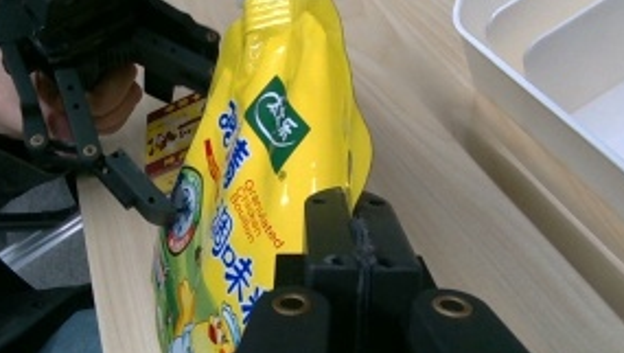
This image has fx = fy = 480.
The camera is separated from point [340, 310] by 7.7 cm.
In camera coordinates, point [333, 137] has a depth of 12.3 cm.
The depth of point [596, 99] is 24.0 cm.
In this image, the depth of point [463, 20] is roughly 23.8 cm.
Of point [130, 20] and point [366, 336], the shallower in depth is point [366, 336].
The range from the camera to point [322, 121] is 12.4 cm.
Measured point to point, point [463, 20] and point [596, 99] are 7.7 cm apart.
